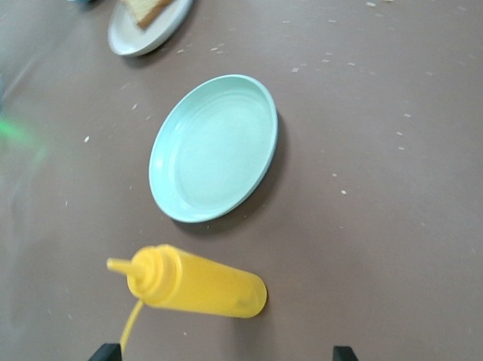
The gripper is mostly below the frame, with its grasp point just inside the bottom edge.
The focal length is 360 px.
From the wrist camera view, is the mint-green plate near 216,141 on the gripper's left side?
Yes

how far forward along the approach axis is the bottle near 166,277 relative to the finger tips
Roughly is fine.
Around 9 centimetres to go.

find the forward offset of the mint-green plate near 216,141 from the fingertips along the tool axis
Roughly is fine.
32 centimetres or so.

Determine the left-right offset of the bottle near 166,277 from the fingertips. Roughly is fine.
Around 5 centimetres to the left.

